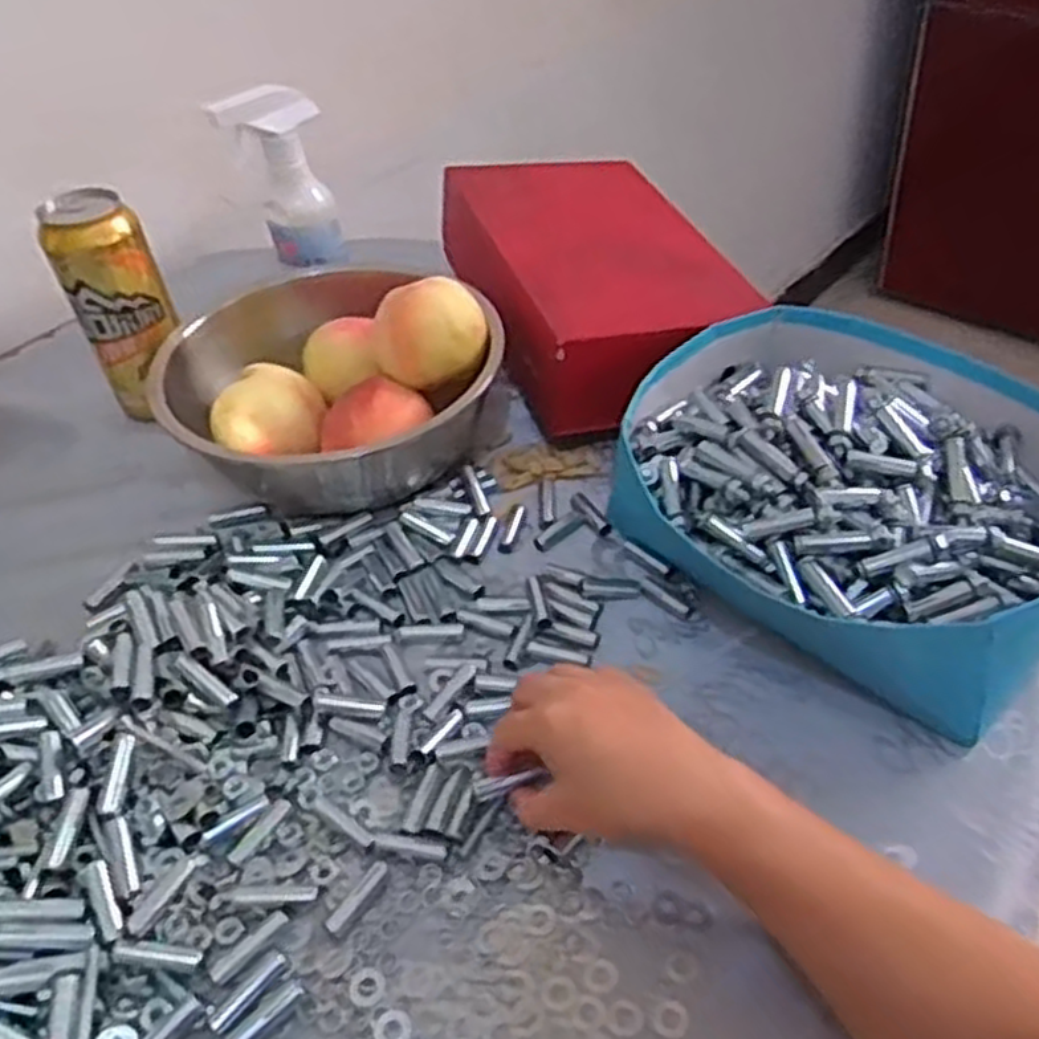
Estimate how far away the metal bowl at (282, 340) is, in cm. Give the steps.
Opposite edges: (146, 380), (496, 380)
Actual span ≈ 25.2 cm
Span in pixels = 496 - 146 = 350 px
Focal length ≈ 950 px
Depth = focal length · actual span / span in pixels = 950 · 25.2 / 350 = 68.4 cm
